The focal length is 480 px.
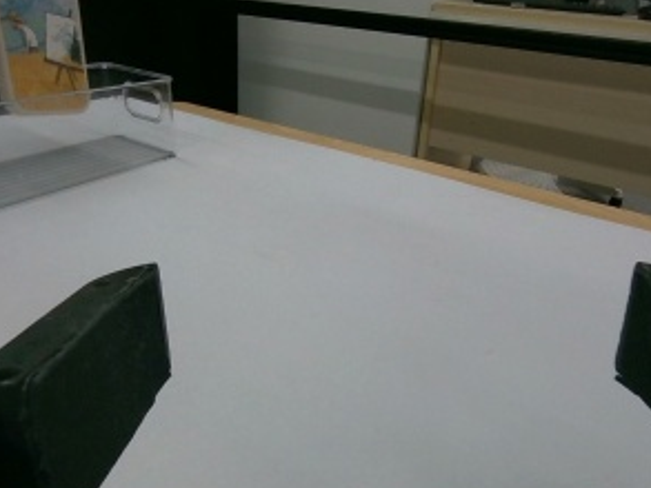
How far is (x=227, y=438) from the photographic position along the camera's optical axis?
0.19m

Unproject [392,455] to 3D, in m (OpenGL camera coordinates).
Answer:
(0.026, -0.082, -0.184)

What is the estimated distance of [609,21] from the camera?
1.18 meters

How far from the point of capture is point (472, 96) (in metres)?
1.44

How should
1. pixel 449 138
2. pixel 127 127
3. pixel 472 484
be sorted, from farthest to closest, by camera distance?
pixel 449 138 → pixel 127 127 → pixel 472 484

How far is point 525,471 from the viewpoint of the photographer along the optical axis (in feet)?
0.59

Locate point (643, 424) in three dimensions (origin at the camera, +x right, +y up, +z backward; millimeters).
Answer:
(137, -78, -199)

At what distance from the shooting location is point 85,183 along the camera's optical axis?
0.41 m

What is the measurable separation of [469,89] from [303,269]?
1.30 m

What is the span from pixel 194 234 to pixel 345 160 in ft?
0.66

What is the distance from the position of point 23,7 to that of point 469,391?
0.44 meters

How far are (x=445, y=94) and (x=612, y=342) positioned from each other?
1.36m

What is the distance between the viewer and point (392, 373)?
0.22m

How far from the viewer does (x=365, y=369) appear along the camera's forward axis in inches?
8.93

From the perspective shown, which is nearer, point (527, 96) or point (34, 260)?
point (34, 260)

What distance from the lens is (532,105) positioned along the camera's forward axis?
1.35 meters

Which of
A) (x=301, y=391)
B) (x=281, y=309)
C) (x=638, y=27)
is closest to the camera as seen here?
(x=301, y=391)

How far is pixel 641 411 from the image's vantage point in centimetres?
20.6

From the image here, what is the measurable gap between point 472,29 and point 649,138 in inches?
22.74

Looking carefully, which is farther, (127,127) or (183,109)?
(183,109)

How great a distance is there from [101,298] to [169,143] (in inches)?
16.71

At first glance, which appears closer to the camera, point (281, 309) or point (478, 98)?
point (281, 309)

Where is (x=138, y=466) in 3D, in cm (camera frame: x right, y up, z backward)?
(-6.8, -8.2, -17.8)
